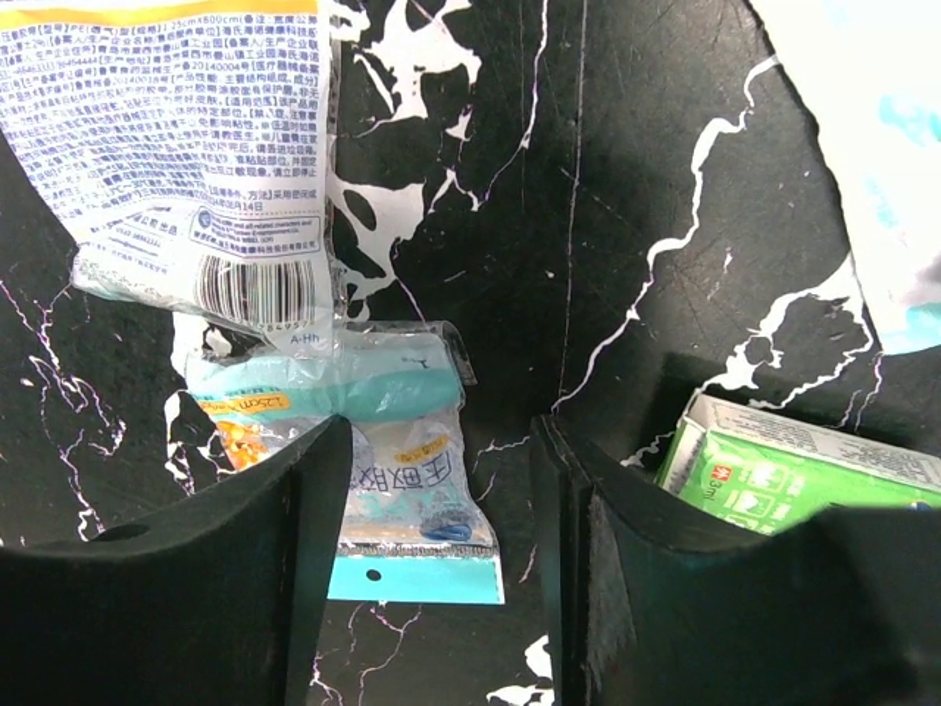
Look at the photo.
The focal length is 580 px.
Question: Pushing the printed white pack from its left side in the image, would it travel toward the middle or the edge of the photo?
Answer: The middle

Question: Which way would a fan aimed from the teal-edged packet at pixel <405, 458> at the printed white pack push the air, right or left as seen by the camera?
Answer: Left

Question: Scanning the photo from top to bottom, which of the printed white pack or the teal-edged packet at pixel <405, 458> would you reach first?
Answer: The printed white pack

